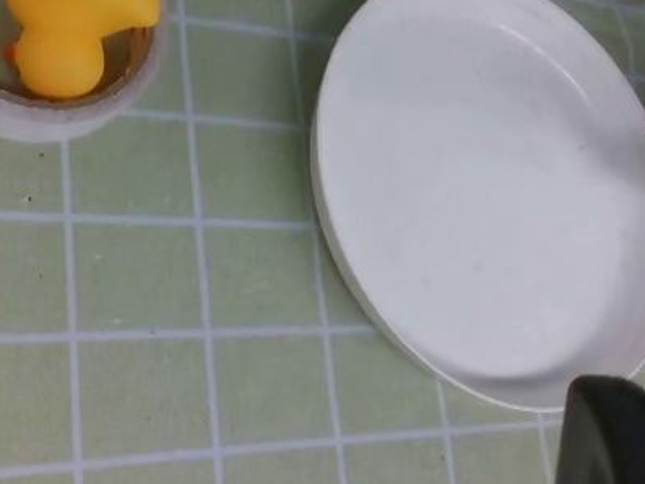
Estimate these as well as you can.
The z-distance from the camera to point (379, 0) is 41.4 centimeters.
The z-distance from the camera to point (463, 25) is 46.2 centimeters.
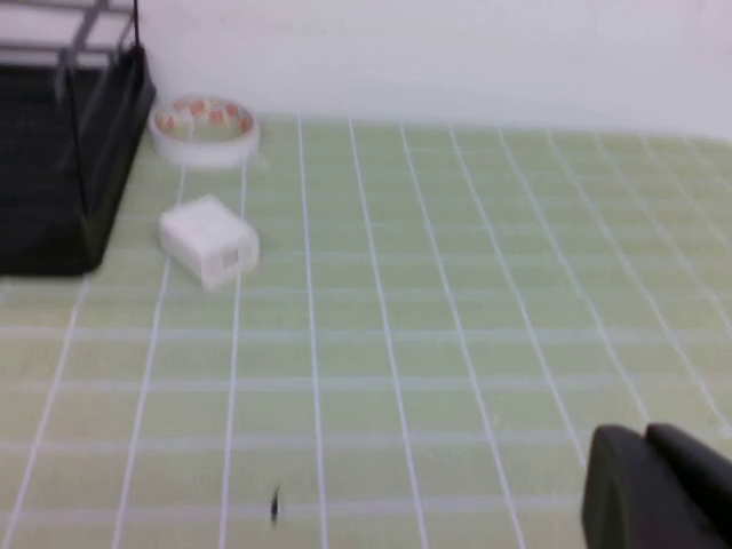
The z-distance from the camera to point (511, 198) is 59.7 centimeters.
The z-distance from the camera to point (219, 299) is 45.8 centimeters.
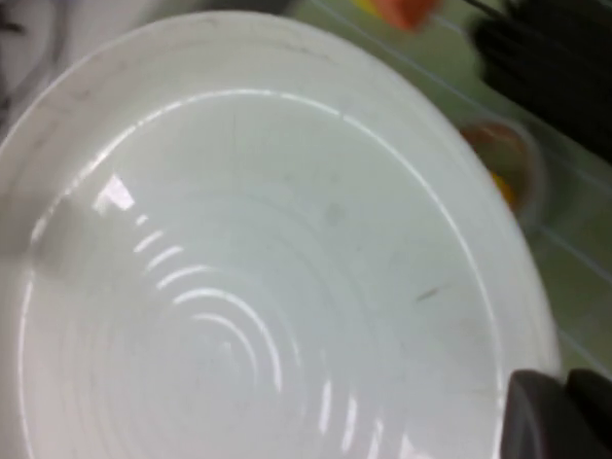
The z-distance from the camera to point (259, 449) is 17.6 centimeters.
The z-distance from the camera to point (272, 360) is 17.8 centimeters.
